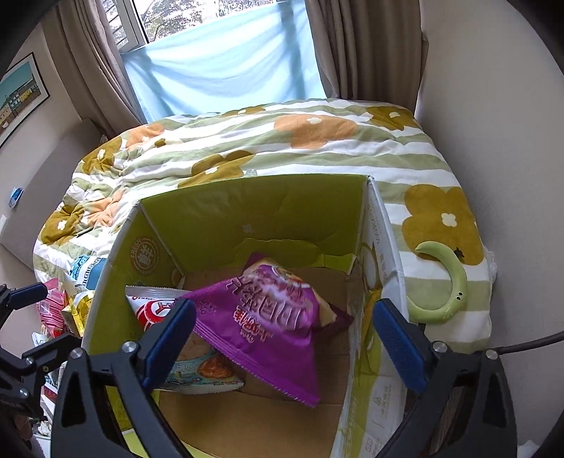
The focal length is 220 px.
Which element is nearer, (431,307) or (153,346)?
(153,346)

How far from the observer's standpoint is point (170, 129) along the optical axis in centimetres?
96.1

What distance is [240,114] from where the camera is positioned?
2.905ft

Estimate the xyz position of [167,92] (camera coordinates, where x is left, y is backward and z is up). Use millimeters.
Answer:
(761, -1027, 973)

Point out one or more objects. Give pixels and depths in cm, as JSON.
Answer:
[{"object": "purple bag", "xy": [268, 317], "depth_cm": 15.5}, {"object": "white shrimp bag", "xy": [159, 310], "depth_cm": 17.0}]

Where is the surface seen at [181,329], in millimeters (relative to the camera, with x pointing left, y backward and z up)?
(48, -88, -42)

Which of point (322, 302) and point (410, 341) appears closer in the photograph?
point (410, 341)

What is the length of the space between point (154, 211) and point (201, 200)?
0.06 m

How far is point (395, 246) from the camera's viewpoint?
121mm

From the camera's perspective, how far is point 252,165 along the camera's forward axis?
656mm

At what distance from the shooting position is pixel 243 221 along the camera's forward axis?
0.22 m

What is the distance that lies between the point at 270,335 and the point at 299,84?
51.86 inches

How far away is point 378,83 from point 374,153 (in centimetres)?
65.0

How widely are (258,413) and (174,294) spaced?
0.501 ft

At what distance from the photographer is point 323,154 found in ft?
2.10

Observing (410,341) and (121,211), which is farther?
(121,211)

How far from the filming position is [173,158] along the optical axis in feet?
2.51

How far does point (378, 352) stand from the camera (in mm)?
116
